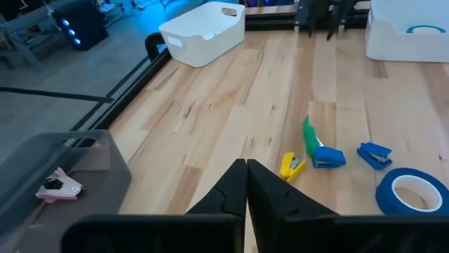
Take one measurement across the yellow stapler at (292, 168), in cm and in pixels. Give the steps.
Actual span ~ 2.5 cm
Edges: (282, 162), (298, 172)
Span in the image = sqrt((298 - 282)**2 + (172 - 162)**2) = 19 px
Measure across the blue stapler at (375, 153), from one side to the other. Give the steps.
Actual span ~ 2.9 cm
Edges: (371, 166), (378, 145)
Span in the image = sqrt((378 - 371)**2 + (166 - 145)**2) = 22 px
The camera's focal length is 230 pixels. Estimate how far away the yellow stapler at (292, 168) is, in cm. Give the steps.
Depth = focal length * actual span / span in the image = 230 * 2.5 / 19 = 30.3 cm
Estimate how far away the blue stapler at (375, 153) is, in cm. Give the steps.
Depth = focal length * actual span / span in the image = 230 * 2.9 / 22 = 30.3 cm
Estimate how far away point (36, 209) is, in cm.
31.8
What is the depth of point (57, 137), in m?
0.321
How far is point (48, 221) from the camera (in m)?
0.305
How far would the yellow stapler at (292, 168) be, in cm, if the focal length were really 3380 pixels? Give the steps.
Depth = focal length * actual span / span in the image = 3380 * 2.5 / 19 = 444.7 cm
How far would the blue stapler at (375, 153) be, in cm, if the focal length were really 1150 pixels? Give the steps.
Depth = focal length * actual span / span in the image = 1150 * 2.9 / 22 = 151.6 cm
